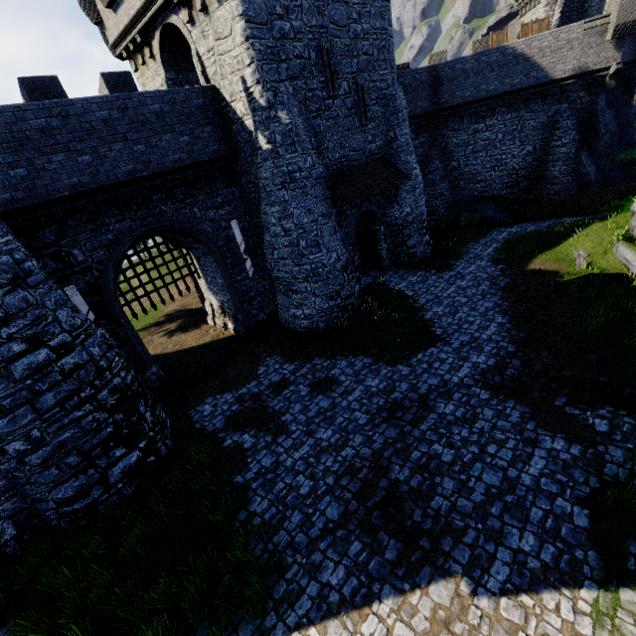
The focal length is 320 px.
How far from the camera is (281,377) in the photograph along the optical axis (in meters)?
13.3

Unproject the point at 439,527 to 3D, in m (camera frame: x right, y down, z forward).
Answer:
(2.68, 4.60, 7.00)

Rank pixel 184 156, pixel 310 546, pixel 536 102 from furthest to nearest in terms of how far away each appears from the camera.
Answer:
pixel 536 102 > pixel 184 156 > pixel 310 546

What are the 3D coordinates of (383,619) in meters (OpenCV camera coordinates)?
(1.21, 5.62, 5.92)

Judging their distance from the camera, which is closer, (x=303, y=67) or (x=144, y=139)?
(x=144, y=139)

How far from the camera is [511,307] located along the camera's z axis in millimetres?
13766

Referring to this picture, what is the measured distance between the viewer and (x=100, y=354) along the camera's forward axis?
30.9ft

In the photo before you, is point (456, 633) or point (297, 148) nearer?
point (456, 633)

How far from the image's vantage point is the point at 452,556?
6473 mm

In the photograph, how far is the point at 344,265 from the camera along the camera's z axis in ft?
51.4

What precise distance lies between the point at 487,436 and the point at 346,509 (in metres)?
4.26

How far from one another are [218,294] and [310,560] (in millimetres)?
13712

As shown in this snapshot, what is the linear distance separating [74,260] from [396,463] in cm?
1271

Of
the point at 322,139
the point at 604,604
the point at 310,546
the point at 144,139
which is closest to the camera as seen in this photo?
the point at 604,604

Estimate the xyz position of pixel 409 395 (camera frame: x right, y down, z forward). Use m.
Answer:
(3.16, 2.65, 10.92)

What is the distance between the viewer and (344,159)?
1570cm

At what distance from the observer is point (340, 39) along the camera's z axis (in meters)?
14.0

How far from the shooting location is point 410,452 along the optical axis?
28.8ft

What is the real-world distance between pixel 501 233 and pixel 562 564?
20.0 metres

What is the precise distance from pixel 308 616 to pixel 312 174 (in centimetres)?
1410

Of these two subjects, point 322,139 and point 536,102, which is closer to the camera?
point 322,139

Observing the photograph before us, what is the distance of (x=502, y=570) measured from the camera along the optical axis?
6.09 metres

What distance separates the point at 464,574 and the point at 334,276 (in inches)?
454
